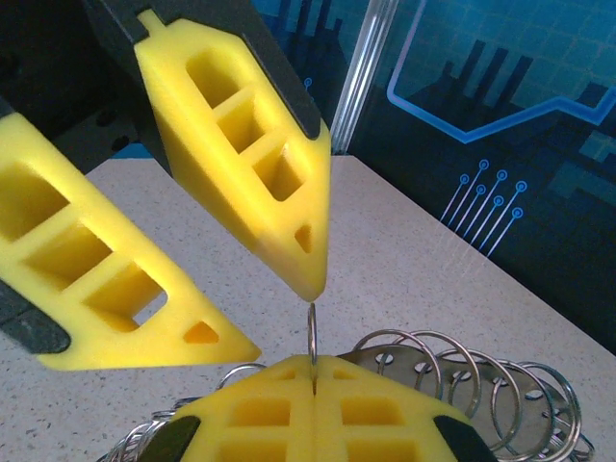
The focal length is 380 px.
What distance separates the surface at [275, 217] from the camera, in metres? ~0.08 metres
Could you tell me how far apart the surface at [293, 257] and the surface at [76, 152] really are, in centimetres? ~7 centimetres
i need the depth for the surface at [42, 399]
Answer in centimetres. ~27 centimetres
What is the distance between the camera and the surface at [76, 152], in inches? ~4 inches
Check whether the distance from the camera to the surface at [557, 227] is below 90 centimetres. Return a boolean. true
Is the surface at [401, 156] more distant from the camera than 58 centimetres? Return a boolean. true
